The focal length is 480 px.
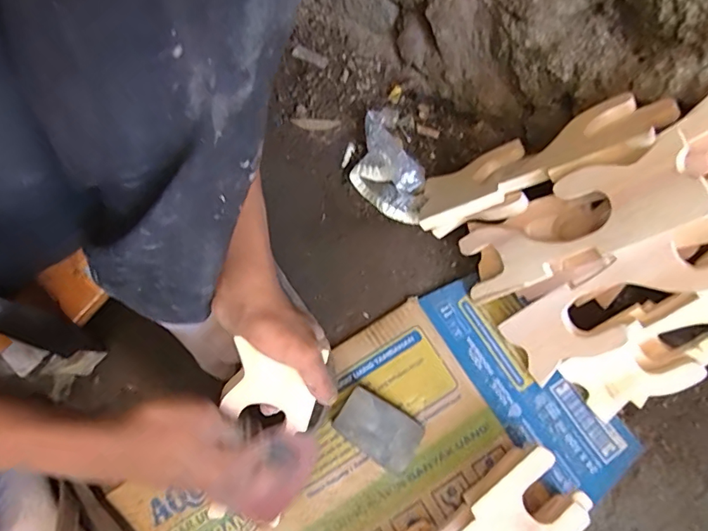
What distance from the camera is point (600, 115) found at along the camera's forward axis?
1.445ft

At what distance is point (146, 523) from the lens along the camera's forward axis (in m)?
0.475

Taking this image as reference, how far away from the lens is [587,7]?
455 millimetres

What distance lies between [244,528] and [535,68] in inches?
21.83

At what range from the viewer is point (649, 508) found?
47.0 centimetres

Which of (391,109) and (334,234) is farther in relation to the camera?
(391,109)

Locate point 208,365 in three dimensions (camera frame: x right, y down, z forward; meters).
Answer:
(-0.152, 0.105, 0.492)

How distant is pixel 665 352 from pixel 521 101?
30.3cm

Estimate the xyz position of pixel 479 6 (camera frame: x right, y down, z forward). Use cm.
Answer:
(13.1, -27.2, 50.6)

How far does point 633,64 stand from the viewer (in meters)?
0.449

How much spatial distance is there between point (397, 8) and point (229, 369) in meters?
0.467

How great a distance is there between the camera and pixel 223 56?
16.9 cm

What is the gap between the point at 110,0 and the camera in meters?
0.130

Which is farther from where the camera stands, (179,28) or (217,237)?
(217,237)

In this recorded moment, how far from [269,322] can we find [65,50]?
211mm

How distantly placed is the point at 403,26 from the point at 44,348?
0.527 metres

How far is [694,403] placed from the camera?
500 millimetres

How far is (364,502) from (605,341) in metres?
0.278

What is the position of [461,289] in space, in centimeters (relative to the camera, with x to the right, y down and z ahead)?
(11.8, 2.7, 53.0)

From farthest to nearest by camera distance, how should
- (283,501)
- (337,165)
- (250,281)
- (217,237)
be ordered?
(337,165) → (283,501) → (250,281) → (217,237)

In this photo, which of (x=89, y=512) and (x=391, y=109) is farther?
(x=391, y=109)

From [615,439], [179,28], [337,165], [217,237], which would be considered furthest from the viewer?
[337,165]

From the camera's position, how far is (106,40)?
0.463 feet
